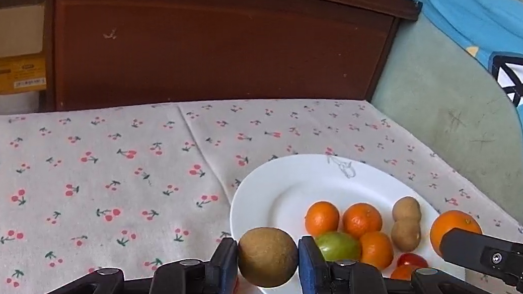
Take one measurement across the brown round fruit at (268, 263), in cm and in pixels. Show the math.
Physical span ≈ 2.4 cm
Opposite edges: (267, 227), (269, 288)
Span in pixels = sqrt((269 - 267)^2 + (288 - 227)^2) = 61 px
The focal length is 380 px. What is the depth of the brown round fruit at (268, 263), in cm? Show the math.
Distance from the camera = focal length * physical span / span in pixels = 380 * 2.4 / 61 = 15.0 cm
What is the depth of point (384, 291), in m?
0.083
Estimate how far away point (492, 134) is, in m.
0.386
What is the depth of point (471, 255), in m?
0.159
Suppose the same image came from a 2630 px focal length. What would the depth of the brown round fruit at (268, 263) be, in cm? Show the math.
Distance from the camera = focal length * physical span / span in pixels = 2630 * 2.4 / 61 = 103.5 cm
